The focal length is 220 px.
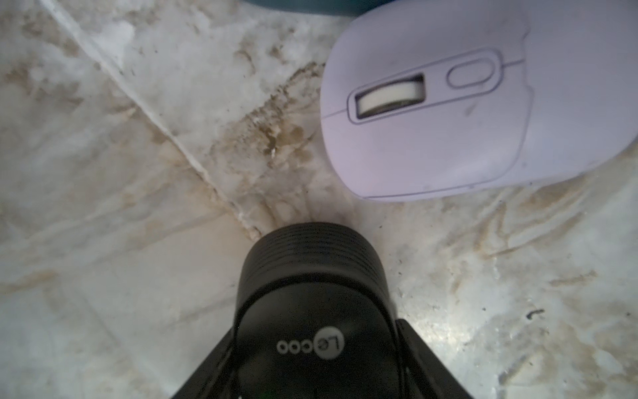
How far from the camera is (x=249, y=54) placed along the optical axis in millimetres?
95

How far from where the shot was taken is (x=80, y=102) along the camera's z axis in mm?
100

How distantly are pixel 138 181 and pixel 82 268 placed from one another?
47mm

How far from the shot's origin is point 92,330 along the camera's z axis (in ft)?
0.344

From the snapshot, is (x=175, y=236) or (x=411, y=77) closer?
(x=411, y=77)

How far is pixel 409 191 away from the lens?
0.223 feet

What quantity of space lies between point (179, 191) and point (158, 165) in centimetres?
1.4

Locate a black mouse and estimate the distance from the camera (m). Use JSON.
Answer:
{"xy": [310, 293], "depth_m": 0.068}

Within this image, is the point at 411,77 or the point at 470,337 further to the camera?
the point at 470,337

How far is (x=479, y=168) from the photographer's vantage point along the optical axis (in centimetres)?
6.1

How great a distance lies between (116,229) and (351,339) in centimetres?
11.1

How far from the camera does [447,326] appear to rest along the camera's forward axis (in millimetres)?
96

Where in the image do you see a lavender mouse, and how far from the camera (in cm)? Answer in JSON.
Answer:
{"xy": [448, 103], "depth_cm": 5.9}

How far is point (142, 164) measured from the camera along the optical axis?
3.92 inches

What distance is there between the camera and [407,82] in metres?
0.062

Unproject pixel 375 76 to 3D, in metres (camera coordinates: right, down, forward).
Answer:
(0.018, -0.036, 0.066)

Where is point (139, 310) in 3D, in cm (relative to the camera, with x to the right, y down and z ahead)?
(-8.1, 4.4, 10.3)

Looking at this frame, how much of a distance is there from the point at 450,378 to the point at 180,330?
0.353ft
